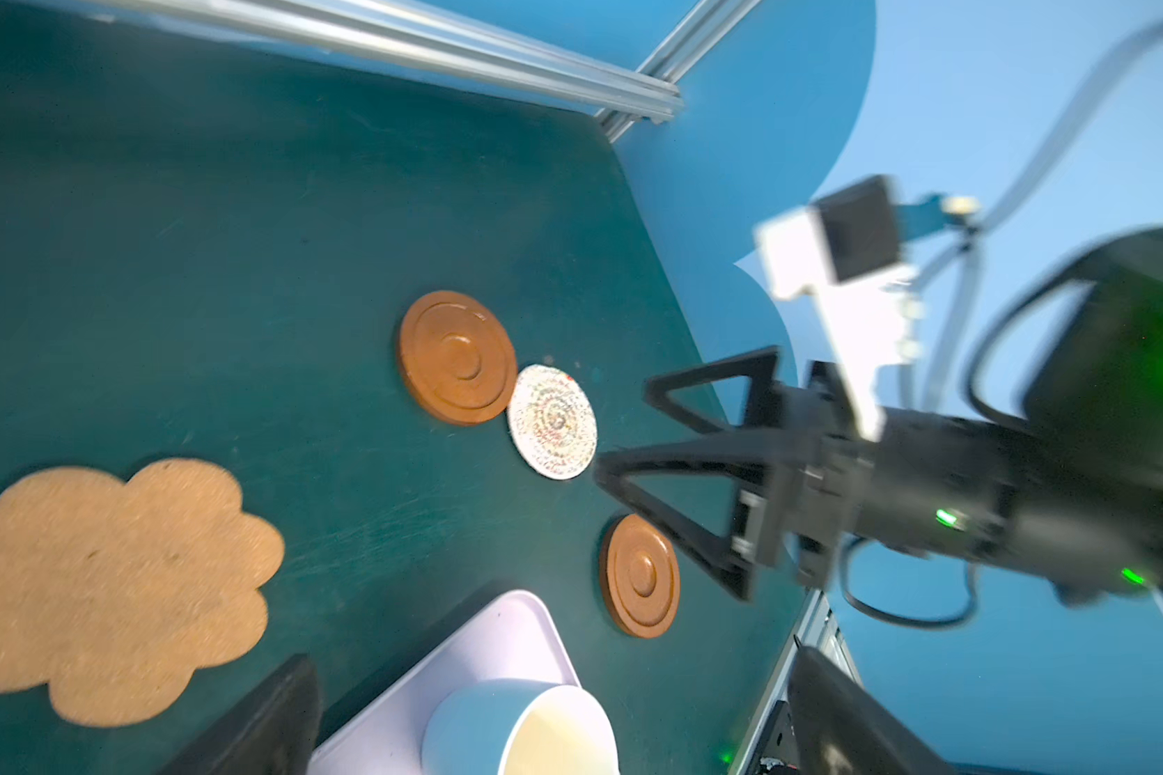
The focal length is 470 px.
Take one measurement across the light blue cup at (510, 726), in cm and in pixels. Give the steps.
Physical span ≈ 11.5 cm
Edge pixels: (427, 726), (611, 726)
Span in the image = 611 − 427 = 184 px
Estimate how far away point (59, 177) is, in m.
0.25
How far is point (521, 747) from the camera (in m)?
0.31
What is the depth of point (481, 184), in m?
0.46
